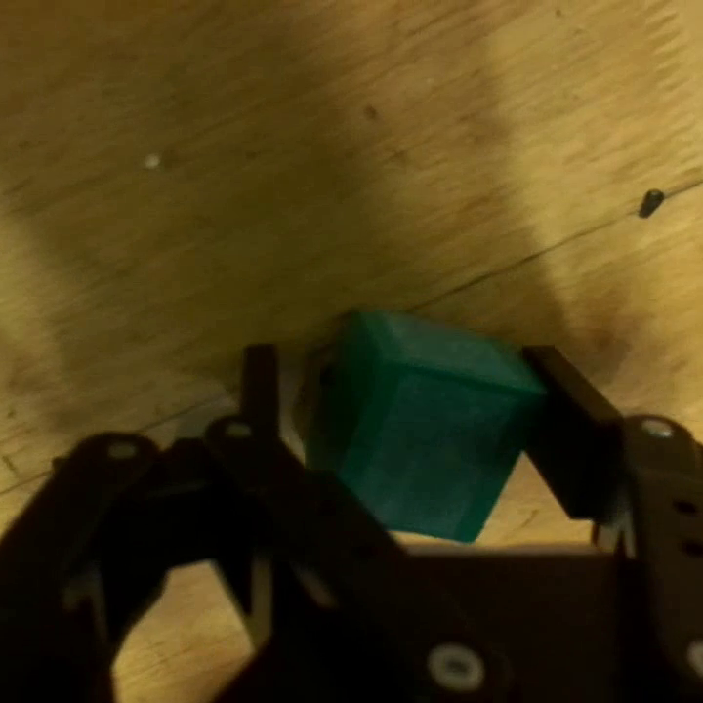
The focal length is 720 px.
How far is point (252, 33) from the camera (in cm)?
13.0
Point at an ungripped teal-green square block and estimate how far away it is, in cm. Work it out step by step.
Pixel: (440, 443)
Edge pixels: (310, 396), (519, 456)
Size in pixels = sqrt((519 - 310)^2 + (456 - 396)^2) = 217 px
Real size: about 4.6 cm
Distance from the camera = focal length * real size / size in pixels = 720 * 4.6 / 217 = 15.3 cm
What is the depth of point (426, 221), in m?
0.148
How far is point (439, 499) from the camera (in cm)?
14.8
